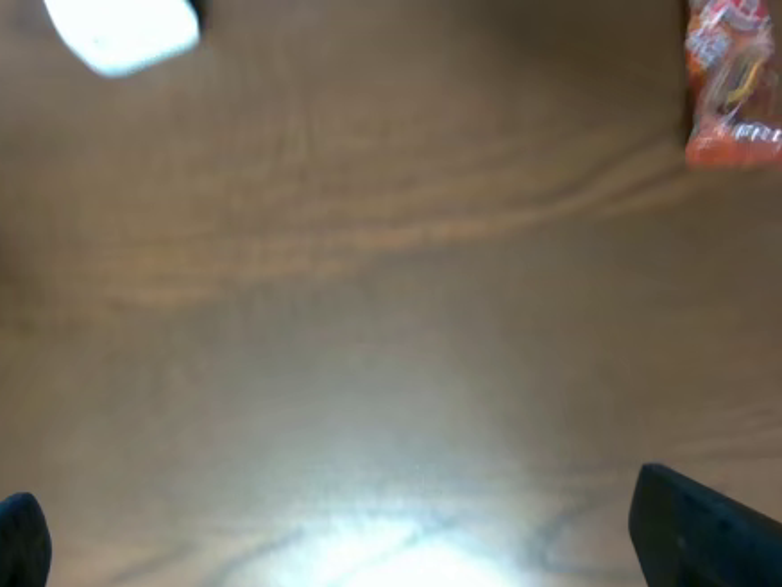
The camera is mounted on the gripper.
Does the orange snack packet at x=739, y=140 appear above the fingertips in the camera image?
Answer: Yes
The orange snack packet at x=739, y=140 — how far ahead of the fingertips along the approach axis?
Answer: About 0.280 metres
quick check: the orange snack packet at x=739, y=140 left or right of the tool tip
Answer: Right
